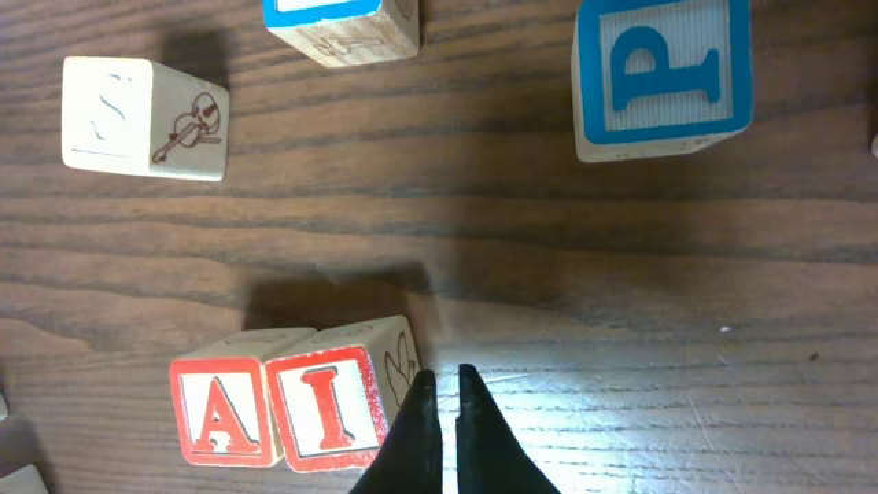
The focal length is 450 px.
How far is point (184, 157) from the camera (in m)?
0.127
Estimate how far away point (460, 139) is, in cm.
12.5
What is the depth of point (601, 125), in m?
0.087
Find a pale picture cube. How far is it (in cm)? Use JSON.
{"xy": [144, 114], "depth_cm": 11.5}
